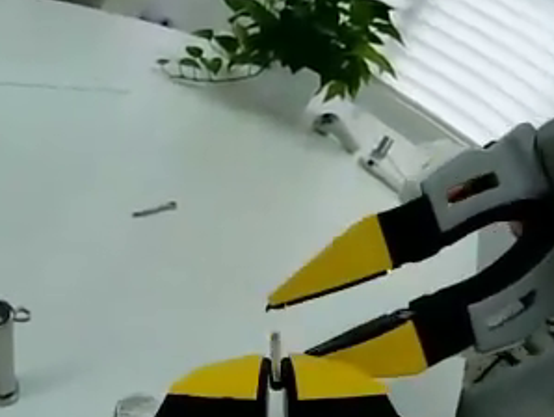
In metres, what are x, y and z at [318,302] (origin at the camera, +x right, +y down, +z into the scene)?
(0.038, 0.085, 0.347)

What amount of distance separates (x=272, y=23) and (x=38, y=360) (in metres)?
0.755

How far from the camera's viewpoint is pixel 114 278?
247 mm

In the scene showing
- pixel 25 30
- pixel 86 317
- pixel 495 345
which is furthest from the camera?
pixel 25 30

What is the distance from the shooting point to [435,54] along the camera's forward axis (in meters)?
2.215

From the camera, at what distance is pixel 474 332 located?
130 mm

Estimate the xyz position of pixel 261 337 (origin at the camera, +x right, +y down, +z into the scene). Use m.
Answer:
(-0.011, 0.093, 0.274)

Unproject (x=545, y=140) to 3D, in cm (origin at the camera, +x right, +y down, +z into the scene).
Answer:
(10.9, -2.6, 13.1)

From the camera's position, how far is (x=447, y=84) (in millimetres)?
2209

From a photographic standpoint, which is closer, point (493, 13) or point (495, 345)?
point (495, 345)

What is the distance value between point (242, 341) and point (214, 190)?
0.203 meters

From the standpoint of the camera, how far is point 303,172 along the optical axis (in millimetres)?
630

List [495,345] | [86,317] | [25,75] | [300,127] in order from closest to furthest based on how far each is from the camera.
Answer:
[495,345] → [86,317] → [25,75] → [300,127]

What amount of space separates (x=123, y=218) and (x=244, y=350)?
0.144 meters

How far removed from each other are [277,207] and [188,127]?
185 millimetres

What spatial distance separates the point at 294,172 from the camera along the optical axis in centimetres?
60.5

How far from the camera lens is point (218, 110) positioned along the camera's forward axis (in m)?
0.681

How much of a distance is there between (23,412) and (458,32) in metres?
2.631

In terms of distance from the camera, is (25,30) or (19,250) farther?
(25,30)

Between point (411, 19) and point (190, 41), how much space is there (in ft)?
5.693

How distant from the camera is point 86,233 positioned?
26.6cm

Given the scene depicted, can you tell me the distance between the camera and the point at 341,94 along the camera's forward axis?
3.283 feet

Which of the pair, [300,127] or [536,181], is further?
[300,127]
